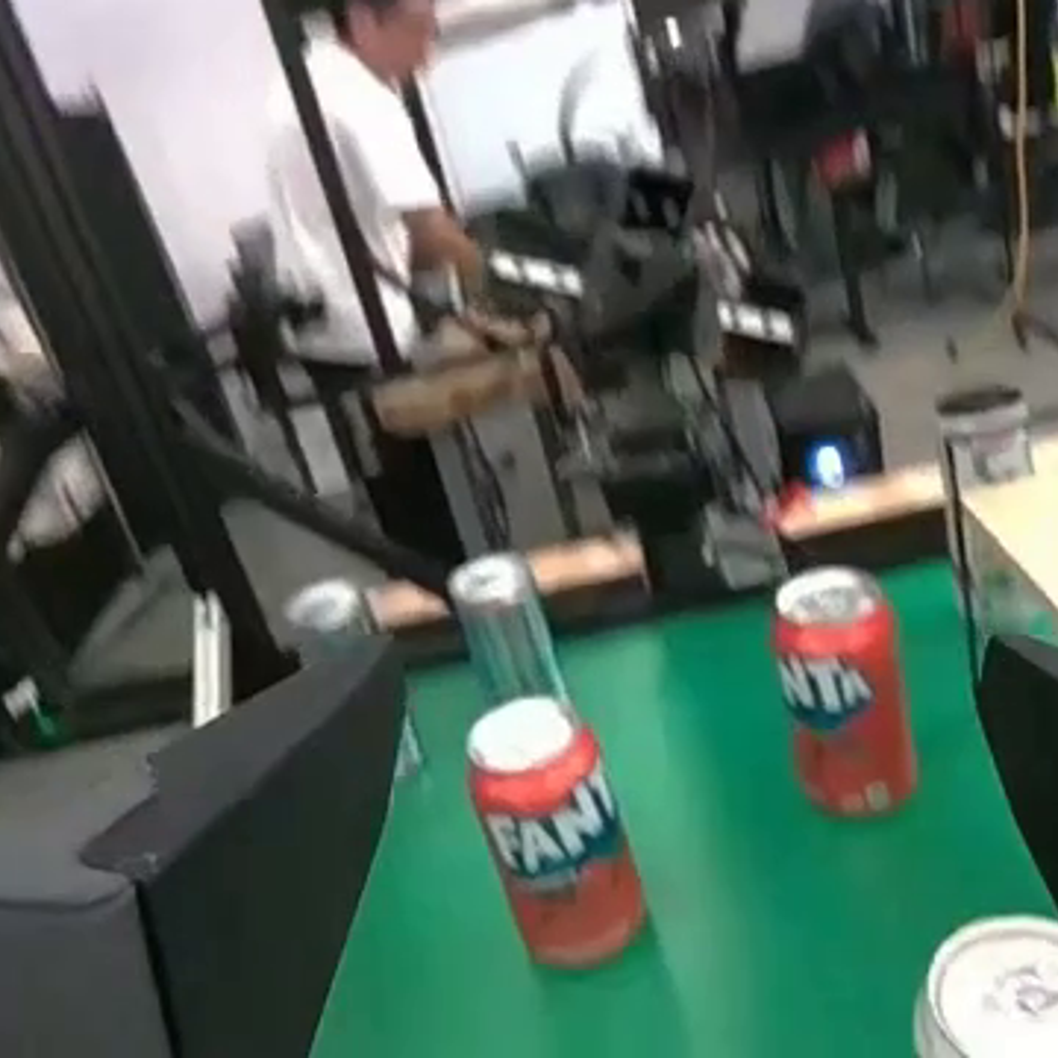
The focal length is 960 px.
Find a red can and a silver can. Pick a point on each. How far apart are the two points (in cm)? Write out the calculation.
Red can: pixel (542, 789), depth ≈ 38.1 cm
Silver can: pixel (495, 589), depth ≈ 42.3 cm
Gap across the image ≈ 8.1 cm
Depth gap = 42.3 − 38.1 = 4.2 cm
Distance = √(gap across the image² + depth gap²) = √(8.1² + 4.2²) = 9.1 cm
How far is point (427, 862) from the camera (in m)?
0.487
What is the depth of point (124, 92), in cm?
182.0
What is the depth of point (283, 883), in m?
0.075
